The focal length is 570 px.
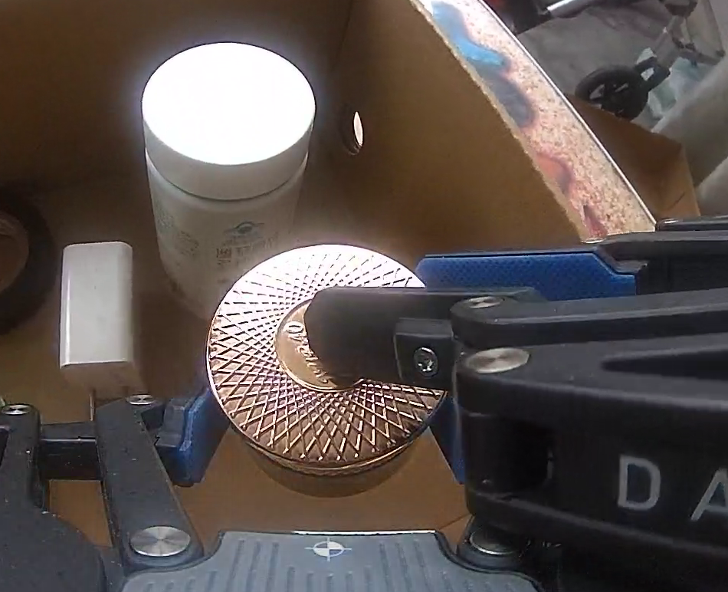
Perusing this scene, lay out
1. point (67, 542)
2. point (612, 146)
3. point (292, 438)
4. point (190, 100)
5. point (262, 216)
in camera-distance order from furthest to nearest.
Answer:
point (612, 146)
point (262, 216)
point (190, 100)
point (292, 438)
point (67, 542)

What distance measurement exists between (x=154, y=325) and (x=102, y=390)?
1.48 inches

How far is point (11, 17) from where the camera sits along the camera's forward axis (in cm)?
15.5

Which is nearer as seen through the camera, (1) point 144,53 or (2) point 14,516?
(2) point 14,516

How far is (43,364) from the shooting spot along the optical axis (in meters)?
0.203

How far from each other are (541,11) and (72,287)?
2.573ft

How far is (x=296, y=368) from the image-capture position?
0.117 m

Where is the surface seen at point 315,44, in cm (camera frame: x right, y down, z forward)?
(-2.0, -10.8, 23.2)

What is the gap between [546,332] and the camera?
0.216 ft

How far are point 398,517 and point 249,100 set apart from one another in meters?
0.160

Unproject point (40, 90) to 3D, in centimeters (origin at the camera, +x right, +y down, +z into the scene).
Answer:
(-12.6, -7.8, 18.8)

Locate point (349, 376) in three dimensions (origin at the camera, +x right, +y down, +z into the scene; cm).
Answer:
(-0.3, 1.6, 11.3)

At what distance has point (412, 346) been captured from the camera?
8.8cm

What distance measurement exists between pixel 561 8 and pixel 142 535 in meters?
0.867

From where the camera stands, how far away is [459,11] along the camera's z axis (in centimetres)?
37.2

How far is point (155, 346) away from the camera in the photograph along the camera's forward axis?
0.219 m

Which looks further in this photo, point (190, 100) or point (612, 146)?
point (612, 146)

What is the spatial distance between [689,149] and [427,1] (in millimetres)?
830

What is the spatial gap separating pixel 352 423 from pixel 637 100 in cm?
106.7

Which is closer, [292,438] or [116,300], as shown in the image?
[292,438]

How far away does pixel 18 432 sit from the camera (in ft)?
0.275

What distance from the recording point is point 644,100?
3.148 ft

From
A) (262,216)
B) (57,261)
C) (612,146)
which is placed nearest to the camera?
(262,216)
